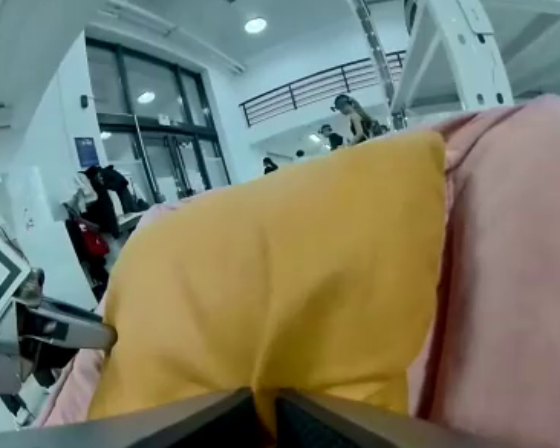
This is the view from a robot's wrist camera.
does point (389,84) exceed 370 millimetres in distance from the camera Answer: yes
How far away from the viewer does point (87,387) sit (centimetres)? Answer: 21.4 centimetres
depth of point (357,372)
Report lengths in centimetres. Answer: 10.3 centimetres
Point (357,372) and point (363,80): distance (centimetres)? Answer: 620.3 centimetres
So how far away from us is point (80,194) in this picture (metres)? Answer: 2.154 metres
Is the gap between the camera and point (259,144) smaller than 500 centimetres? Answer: no
